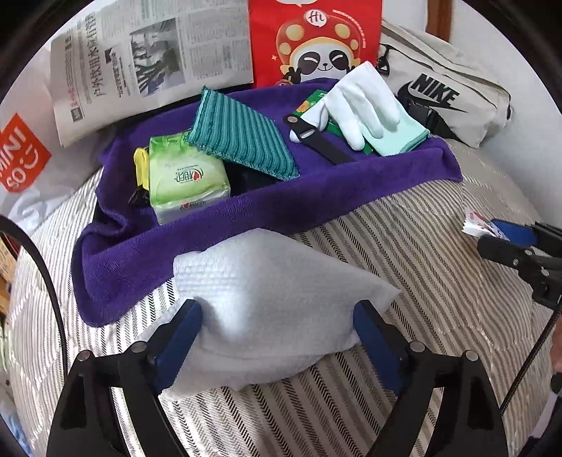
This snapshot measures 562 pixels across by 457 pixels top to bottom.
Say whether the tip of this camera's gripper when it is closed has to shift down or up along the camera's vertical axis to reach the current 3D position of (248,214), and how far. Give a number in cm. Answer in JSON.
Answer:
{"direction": "up", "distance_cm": 5.1}

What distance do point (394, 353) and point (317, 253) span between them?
70mm

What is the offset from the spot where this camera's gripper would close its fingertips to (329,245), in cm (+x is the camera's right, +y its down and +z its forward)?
(3.5, -3.4, 1.1)

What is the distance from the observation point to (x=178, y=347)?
77 millimetres

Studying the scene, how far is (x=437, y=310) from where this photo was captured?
0.111m

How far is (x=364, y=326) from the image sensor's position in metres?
0.090

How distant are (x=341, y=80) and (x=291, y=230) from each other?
0.171 metres

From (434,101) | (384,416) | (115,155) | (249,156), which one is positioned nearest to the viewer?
(384,416)

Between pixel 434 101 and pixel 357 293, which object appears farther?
pixel 434 101

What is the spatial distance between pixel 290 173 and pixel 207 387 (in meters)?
0.156

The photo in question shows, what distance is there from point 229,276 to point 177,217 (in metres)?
0.057

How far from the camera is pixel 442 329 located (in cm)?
10.3

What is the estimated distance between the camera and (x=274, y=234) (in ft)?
0.395

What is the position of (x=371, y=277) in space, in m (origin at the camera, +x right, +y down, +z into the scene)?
(0.053, 0.019, 0.114)

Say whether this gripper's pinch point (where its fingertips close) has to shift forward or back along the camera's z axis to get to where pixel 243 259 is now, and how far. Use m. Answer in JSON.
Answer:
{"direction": "back", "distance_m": 0.023}

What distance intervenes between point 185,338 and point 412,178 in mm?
214

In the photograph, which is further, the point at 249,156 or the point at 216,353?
the point at 249,156

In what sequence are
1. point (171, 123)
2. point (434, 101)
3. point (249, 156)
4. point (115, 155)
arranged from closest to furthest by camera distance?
point (249, 156)
point (115, 155)
point (171, 123)
point (434, 101)

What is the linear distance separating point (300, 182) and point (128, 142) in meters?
0.221

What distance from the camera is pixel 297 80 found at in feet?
0.834

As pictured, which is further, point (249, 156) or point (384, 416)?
point (249, 156)

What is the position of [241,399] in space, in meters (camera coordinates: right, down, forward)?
(-0.019, 0.080, 0.090)

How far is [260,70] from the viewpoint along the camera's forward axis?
0.231 m

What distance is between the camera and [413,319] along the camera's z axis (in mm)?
110

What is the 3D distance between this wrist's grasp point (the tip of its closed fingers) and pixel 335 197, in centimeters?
7.6

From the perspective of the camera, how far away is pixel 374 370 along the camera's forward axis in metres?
0.096

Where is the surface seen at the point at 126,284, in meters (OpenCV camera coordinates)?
(-0.093, 0.025, 0.107)
